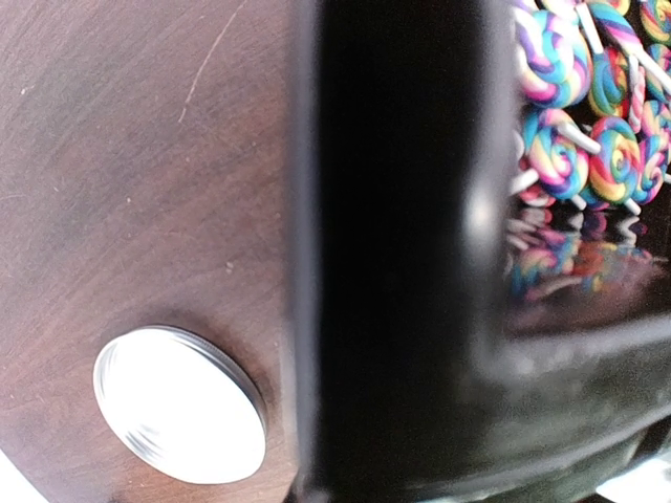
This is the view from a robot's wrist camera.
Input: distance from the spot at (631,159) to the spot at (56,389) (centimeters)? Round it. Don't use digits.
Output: twenty-nine centimetres
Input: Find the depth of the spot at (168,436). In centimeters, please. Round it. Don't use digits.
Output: fifteen centimetres
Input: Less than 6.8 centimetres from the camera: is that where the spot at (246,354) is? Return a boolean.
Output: false
